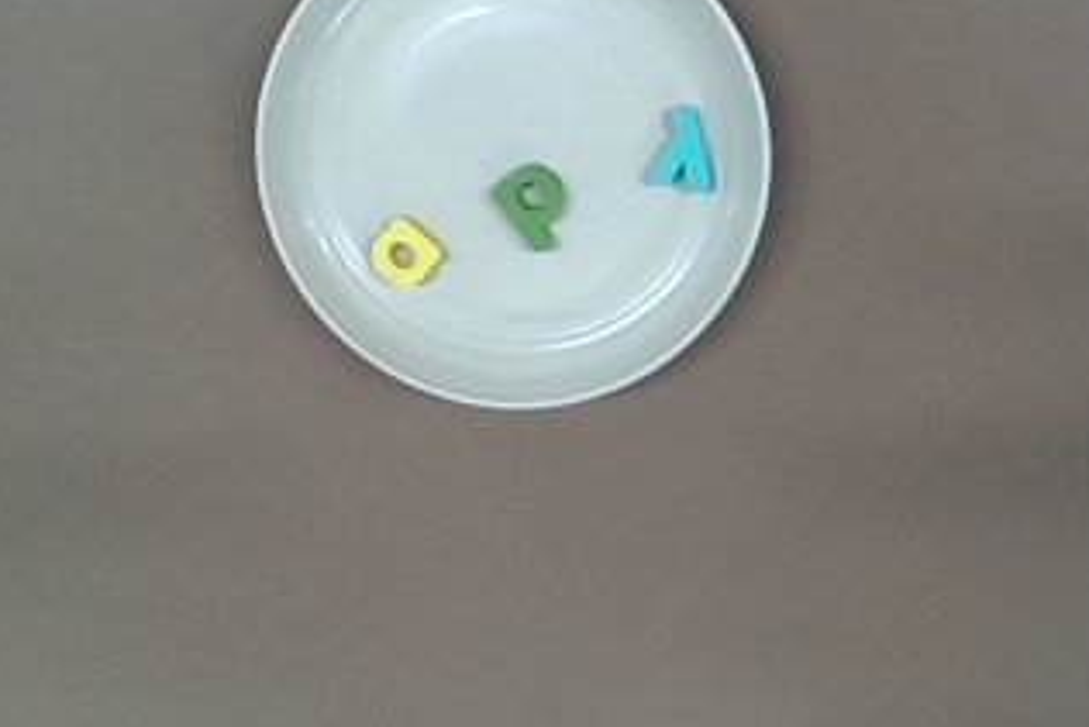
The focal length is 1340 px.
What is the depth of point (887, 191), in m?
0.528
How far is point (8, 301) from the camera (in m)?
0.568
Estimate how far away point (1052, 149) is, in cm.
52.0
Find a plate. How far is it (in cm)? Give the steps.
Position in the image: (501, 36)
Endpoints: (260, 153), (770, 153)
Span in the image = 770 − 260 = 510 px
Actual span ≈ 19.7 cm
Depth = focal length × actual span / span in the image = 1340 × 19.7 / 510 = 51.8 cm
